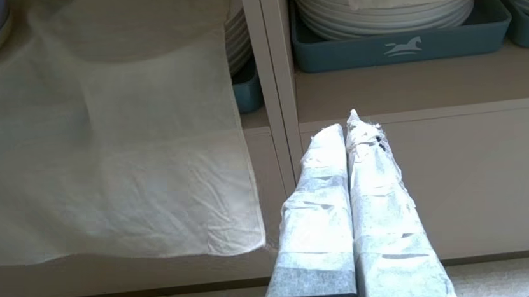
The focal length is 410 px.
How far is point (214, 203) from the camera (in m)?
0.478
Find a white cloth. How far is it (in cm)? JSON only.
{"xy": [76, 151], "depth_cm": 43.8}
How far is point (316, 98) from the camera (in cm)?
46.9
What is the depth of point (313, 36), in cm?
52.4
